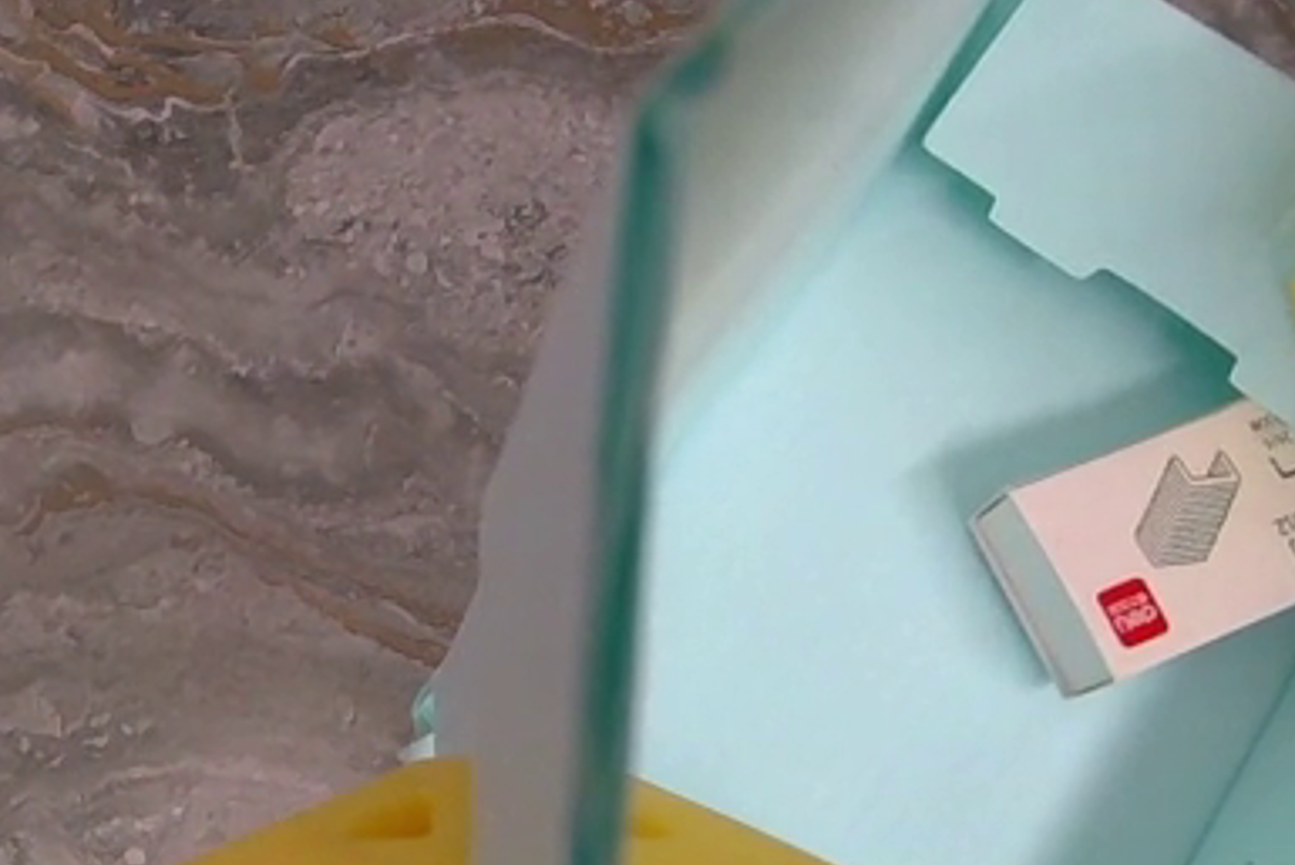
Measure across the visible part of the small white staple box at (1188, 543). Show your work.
True size ≈ 3.0 cm
Opposite edges: (1145, 441), (1227, 633)
Apparent size = √((1227 − 1145)² + (633 − 441)²) = 209 px
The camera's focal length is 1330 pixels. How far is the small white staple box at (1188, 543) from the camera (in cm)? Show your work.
Distance = focal length × true size ÷ apparent size = 1330 × 3.0 ÷ 209 = 19.1 cm
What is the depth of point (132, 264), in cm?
21.9
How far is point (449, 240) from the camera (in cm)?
22.5
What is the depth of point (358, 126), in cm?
23.2
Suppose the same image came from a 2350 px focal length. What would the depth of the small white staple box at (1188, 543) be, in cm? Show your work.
Distance = focal length × true size ÷ apparent size = 2350 × 3.0 ÷ 209 = 33.7 cm
